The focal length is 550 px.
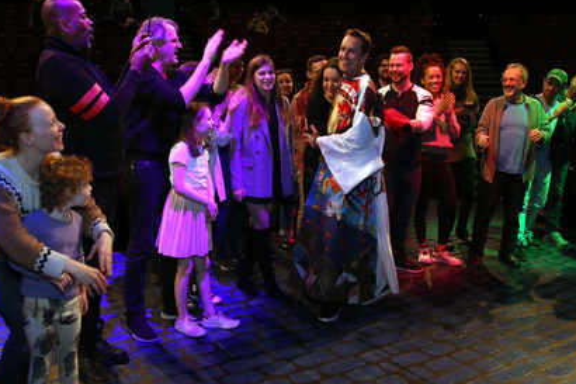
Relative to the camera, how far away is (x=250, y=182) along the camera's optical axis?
3.71 meters

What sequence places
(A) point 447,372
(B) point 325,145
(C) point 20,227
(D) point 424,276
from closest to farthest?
(C) point 20,227 < (A) point 447,372 < (B) point 325,145 < (D) point 424,276

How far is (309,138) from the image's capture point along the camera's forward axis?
3749 millimetres

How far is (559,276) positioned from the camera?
4.52 m

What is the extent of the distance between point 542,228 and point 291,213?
2.90m

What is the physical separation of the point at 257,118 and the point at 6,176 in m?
1.88

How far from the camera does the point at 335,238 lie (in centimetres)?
350

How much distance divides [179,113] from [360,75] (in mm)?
1166

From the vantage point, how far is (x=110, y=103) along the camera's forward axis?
255 centimetres

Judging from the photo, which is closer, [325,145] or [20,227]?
[20,227]

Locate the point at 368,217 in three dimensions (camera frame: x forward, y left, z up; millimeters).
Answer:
(3535, -518, -163)

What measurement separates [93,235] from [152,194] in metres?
0.71

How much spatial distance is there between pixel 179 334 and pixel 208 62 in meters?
1.63

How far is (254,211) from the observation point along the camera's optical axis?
3758 millimetres

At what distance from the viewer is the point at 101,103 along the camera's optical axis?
8.28ft

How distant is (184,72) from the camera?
338cm

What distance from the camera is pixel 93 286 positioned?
7.03 feet

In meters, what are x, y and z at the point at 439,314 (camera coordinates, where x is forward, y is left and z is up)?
(3.72, -1.02, -0.83)

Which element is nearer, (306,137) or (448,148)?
(306,137)

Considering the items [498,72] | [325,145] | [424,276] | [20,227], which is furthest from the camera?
[498,72]

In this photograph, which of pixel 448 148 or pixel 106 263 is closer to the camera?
pixel 106 263

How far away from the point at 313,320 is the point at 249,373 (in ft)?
2.71

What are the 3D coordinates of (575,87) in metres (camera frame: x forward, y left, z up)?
(5.16, -2.66, 0.96)
